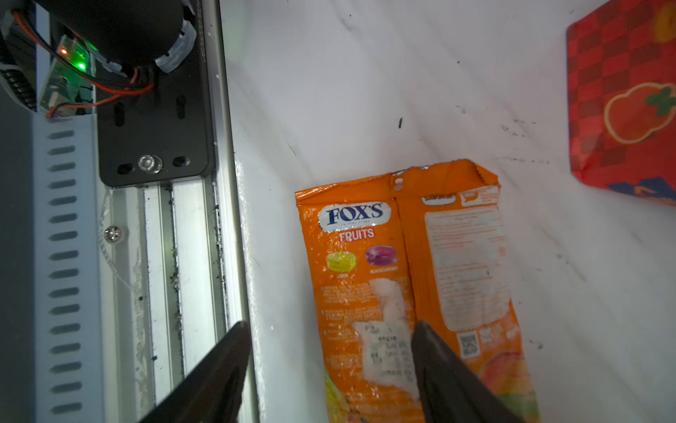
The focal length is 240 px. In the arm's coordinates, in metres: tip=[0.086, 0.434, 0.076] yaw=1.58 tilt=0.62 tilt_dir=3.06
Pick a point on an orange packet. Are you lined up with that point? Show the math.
Orange packet: at (374, 259)
Where the gripper would land if lowered straight down: (326, 306)
Offset right in the image: about 0.029 m
Offset up in the image: about 0.027 m
Image right, in the arm's axes = (cos(yaw), sin(yaw)) = (cos(1.58), sin(1.58)) = (-0.009, 1.000)
Image up, in the arm's axes = (-sin(yaw), cos(yaw)) = (-1.000, -0.009)
Move = offset right * image right + offset up * image up = 0.029 * (-0.009, 1.000) + 0.027 * (-1.000, -0.009) = (-0.027, 0.029) m
Goal = tip + move = (0.086, 0.434) + (-0.027, 0.029) = (0.059, 0.463) m
Length of the move = sqrt((-0.027)^2 + 0.029^2) = 0.040 m
Lined up (within 0.02 m)? 0.040 >= 0.02, so no
